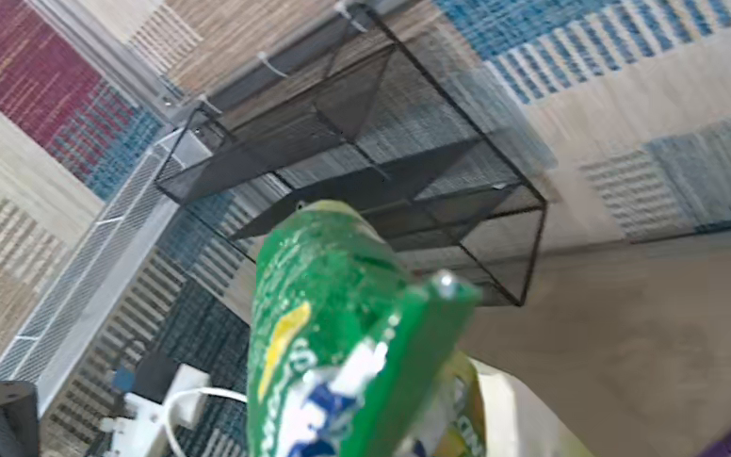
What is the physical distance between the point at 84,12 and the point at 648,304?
735mm

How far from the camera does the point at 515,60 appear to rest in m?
0.632

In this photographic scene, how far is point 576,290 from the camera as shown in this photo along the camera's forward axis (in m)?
0.738

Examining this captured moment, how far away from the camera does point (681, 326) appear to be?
63.1cm

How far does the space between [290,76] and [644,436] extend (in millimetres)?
461

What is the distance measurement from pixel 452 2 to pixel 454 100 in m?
0.085

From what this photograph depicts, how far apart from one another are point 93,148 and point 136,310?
21.1cm

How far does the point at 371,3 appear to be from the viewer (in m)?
0.571

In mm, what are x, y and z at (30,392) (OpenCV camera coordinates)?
(-195, 89, 348)

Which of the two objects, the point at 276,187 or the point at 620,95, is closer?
the point at 620,95

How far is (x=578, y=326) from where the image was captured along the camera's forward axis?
0.706 m

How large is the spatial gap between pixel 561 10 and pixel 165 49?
47.9 centimetres

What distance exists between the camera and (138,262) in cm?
71.9

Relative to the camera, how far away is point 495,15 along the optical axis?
602mm

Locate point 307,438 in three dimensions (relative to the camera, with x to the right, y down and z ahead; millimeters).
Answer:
(-7, 22, 73)

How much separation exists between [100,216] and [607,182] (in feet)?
1.953

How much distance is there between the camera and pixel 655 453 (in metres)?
0.572

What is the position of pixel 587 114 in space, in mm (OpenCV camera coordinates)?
(210, -104, 652)

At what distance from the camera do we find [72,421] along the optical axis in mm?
741
